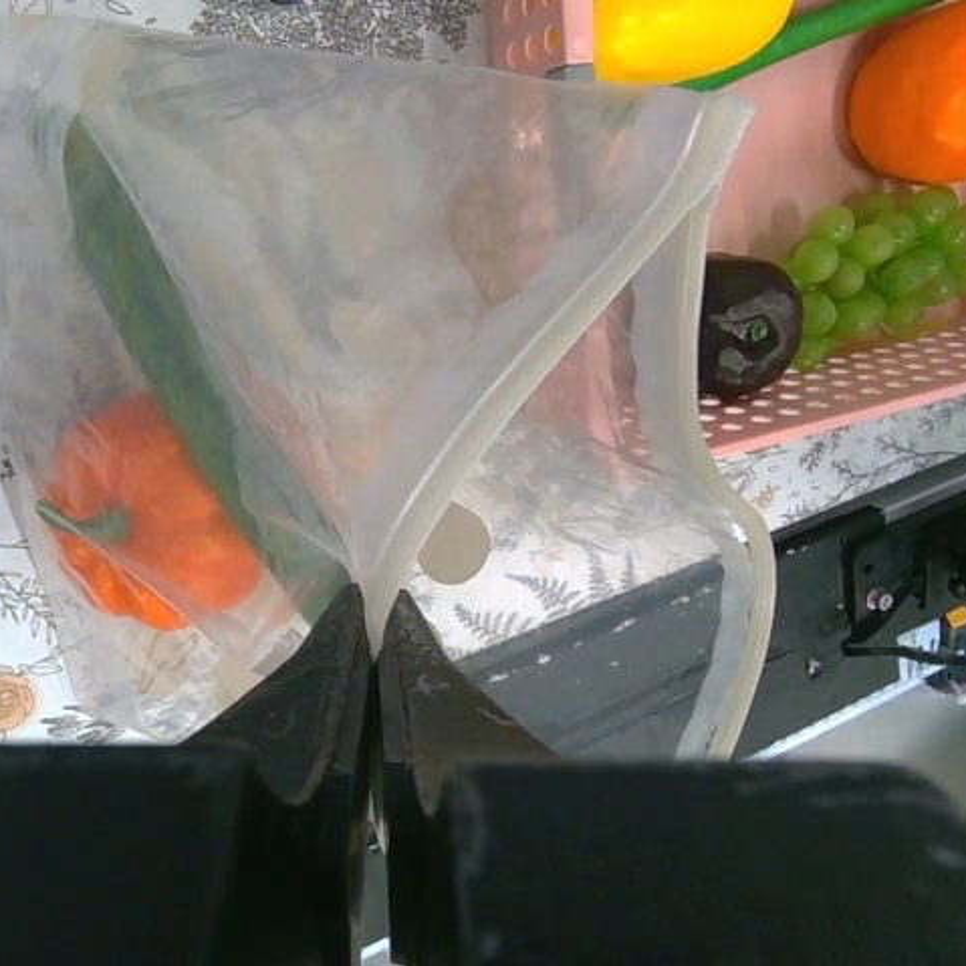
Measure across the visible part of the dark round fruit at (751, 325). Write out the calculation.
Real size ≈ 5.6 cm
Edges: (745, 396), (758, 259)
Size in the image = √((758 − 745)² + (396 − 259)²) = 138 px
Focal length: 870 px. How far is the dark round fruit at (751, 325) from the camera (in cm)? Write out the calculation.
Depth = focal length × real size ÷ size in the image = 870 × 5.6 ÷ 138 = 35.3 cm
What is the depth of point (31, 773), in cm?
3.3
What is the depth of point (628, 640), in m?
0.453
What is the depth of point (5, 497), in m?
0.330
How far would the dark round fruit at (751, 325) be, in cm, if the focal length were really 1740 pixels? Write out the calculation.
Depth = focal length × real size ÷ size in the image = 1740 × 5.6 ÷ 138 = 70.6 cm
